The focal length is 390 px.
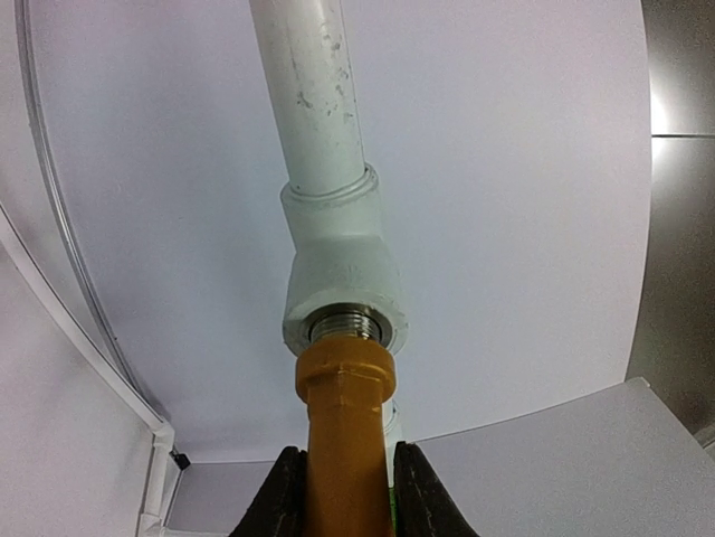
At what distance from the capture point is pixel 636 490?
0.441 metres

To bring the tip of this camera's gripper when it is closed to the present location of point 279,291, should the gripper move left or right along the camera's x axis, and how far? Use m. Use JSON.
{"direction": "left", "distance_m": 0.099}

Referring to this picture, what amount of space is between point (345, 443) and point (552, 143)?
531 millimetres

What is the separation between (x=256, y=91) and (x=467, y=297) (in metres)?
0.408

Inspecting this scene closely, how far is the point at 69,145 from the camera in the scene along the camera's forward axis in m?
0.423

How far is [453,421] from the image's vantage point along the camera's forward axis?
65.9 centimetres

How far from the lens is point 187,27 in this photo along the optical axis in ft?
1.259

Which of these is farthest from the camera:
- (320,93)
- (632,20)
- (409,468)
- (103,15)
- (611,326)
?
(611,326)

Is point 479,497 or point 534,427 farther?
point 534,427

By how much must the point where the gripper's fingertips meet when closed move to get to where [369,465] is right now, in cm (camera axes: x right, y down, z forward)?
(0.2, -0.8, -1.7)

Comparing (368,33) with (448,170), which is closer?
(368,33)

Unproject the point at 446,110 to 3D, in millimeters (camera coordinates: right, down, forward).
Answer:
(122, -201, 449)

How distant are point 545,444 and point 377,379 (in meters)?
0.677

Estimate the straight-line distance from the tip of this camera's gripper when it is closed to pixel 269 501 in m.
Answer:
0.034

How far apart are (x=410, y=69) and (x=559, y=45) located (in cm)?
22.5

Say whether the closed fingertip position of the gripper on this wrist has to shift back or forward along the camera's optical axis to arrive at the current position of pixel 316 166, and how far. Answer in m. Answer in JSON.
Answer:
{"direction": "forward", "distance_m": 0.034}

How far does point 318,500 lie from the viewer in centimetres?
7.1

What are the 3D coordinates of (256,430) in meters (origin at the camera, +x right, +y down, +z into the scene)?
(-0.167, 0.288, 0.637)

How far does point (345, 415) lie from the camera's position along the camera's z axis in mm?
87

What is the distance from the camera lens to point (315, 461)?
8.0 centimetres

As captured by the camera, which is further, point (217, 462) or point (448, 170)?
point (217, 462)

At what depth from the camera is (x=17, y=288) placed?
33.1cm

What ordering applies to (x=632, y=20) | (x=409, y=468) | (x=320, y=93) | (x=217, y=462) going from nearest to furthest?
(x=409, y=468), (x=320, y=93), (x=632, y=20), (x=217, y=462)

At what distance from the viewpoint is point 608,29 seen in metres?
0.406

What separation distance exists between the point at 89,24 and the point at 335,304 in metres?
0.542

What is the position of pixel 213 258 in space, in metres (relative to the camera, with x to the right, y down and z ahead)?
(-0.186, -0.014, 0.507)

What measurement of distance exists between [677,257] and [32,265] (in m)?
1.102
